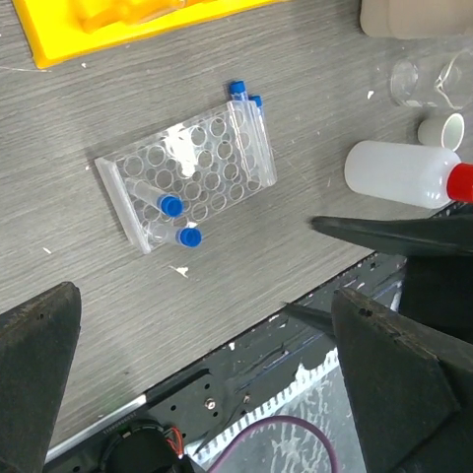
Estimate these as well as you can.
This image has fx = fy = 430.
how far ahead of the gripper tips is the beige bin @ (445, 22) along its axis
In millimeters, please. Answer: 274 millimeters
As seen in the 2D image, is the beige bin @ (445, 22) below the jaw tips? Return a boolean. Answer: false
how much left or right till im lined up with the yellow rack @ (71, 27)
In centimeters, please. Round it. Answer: left 9 centimeters
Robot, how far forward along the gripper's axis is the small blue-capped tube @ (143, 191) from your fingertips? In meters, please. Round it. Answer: 0.15 meters
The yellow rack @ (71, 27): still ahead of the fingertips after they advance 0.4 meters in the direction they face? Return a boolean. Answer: false
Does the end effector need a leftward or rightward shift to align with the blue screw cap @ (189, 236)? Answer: left
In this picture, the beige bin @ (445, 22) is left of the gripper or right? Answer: right
